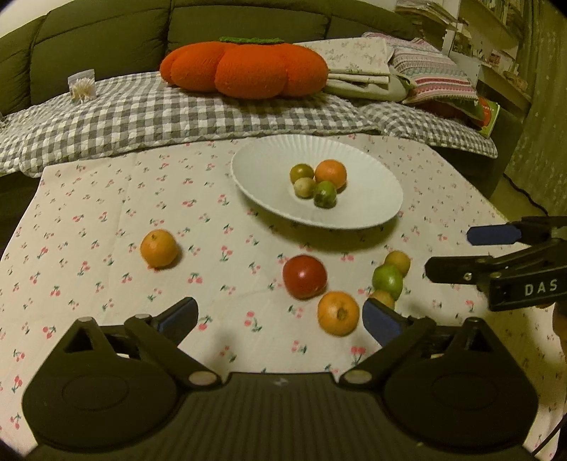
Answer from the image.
[INFO] camera range to the red tomato at (304, 277): 210 mm.
[INFO] est. distance the surface at (374, 148) to the red tomato at (304, 277): 368 mm.
[INFO] real distance the surface at (372, 273) to the surface at (385, 109): 527 mm.
[INFO] depth difference (the surface at (374, 148) farther than the surface at (372, 273)): 216 mm.
[INFO] depth to the surface at (385, 109): 586 mm.
[INFO] proximity winner the surface at (148, 394) vs the surface at (104, 309): The surface at (148, 394).
[INFO] real distance the surface at (148, 394) to the surface at (291, 264): 175 mm.
[INFO] the surface at (291, 264) z distance from camera: 218 mm.
